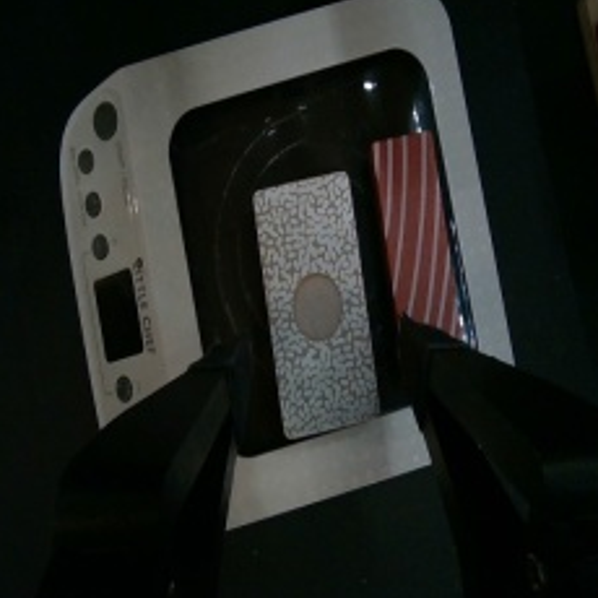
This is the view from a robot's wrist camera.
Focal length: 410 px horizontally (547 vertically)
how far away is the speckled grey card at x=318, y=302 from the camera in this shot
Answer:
About 0.166m.
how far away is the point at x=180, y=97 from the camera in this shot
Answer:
About 0.191m.
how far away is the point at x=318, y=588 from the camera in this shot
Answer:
About 0.202m.
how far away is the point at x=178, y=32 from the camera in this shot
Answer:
About 0.207m.
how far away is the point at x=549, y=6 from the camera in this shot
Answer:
About 0.208m.
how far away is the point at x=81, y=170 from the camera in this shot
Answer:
About 0.198m.
